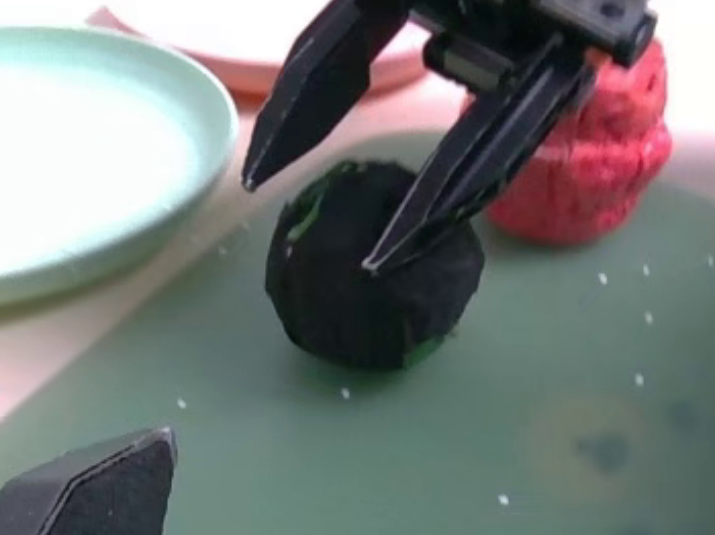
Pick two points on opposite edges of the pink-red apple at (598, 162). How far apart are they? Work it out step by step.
True size ≈ 6.8 cm
Edge pixels: (534, 242), (666, 78)
Size in the image = √((666 − 534)² + (242 − 78)²) = 211 px
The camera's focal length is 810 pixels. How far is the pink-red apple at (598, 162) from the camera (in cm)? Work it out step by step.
Distance from the camera = focal length × true size / size in the image = 810 × 6.8 / 211 = 26.1 cm
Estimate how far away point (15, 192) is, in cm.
30.5
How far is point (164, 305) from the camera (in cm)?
26.6
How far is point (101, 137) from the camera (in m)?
0.334
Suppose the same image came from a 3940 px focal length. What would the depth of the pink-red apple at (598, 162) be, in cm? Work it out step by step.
Distance from the camera = focal length × true size / size in the image = 3940 × 6.8 / 211 = 127.0 cm
